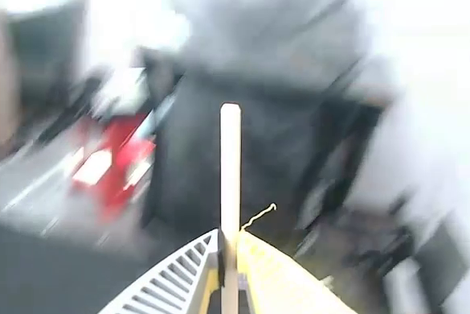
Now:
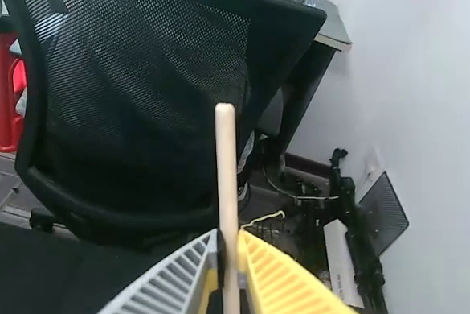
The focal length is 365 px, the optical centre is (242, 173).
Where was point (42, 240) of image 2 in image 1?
hidden
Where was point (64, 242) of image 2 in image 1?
hidden
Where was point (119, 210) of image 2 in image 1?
hidden
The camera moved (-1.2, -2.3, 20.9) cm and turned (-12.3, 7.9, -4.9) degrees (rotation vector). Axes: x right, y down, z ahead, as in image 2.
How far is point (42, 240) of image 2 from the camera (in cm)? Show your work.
Same point in image 1: hidden, so can't triangulate
Depth: about 34.8 cm
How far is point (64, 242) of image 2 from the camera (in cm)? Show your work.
Same point in image 1: hidden, so can't triangulate
Depth: about 35.4 cm
